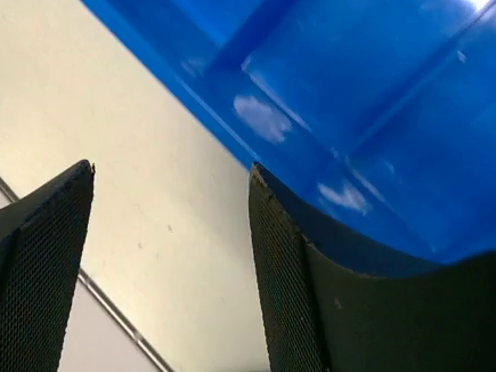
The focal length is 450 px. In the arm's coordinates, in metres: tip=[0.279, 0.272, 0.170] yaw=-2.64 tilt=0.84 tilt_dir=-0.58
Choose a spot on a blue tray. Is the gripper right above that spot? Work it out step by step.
Blue tray: at (359, 42)
Going straight down, the gripper lands at: (253, 130)
Error right in the image ~ 0.039 m
Error up in the image ~ 0.045 m
Image right, in the arm's axes = (cos(yaw), sin(yaw)) = (cos(-2.64), sin(-2.64)) = (-0.877, -0.481)
Image up, in the arm's axes = (-sin(yaw), cos(yaw)) = (0.481, -0.877)
Move = error right * image right + error up * image up = 0.039 * (-0.877, -0.481) + 0.045 * (0.481, -0.877) = (-0.013, -0.058) m
Goal = tip + move = (0.279, 0.272) + (-0.013, -0.058) = (0.266, 0.214) m
Distance to move = sqrt((-0.013)**2 + (-0.058)**2) = 0.059 m
Lined up (within 0.02 m)? 0.059 >= 0.02, so no
